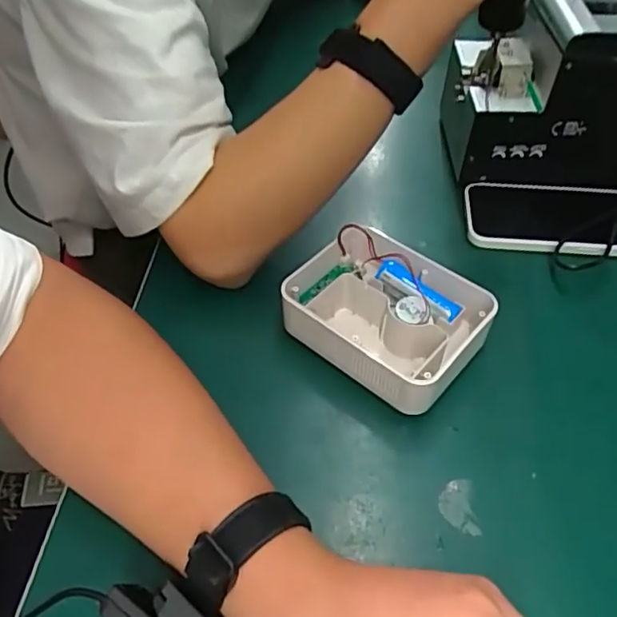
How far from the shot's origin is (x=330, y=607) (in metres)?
0.23

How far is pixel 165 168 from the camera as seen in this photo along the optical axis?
38.5cm

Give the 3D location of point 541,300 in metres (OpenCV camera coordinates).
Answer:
(0.182, -0.007, 0.449)

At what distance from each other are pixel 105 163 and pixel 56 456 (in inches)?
8.02

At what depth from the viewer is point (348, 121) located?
0.37m

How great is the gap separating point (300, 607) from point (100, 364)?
17.2cm

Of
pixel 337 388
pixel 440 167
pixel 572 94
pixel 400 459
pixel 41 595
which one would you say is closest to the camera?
pixel 41 595

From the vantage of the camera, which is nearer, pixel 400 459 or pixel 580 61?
pixel 400 459

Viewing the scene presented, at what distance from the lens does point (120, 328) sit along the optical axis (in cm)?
35.1

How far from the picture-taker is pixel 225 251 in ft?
1.32

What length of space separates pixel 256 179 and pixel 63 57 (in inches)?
6.66

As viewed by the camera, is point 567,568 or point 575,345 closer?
point 567,568

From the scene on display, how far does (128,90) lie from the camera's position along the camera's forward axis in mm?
386

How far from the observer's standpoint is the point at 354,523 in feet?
1.12

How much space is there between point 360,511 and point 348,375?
92mm

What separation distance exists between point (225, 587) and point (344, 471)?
0.402 ft

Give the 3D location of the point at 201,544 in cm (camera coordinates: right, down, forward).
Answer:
(-4.8, 10.6, 25.9)

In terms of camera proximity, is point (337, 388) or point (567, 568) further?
point (337, 388)

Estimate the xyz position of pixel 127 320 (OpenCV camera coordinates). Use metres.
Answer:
(-0.113, 0.007, 0.359)

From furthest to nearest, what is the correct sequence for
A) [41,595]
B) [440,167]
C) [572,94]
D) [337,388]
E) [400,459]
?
[440,167] → [572,94] → [337,388] → [400,459] → [41,595]

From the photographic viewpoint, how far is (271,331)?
42.9cm

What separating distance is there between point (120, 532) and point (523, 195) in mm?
434

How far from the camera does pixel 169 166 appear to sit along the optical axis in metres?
0.38
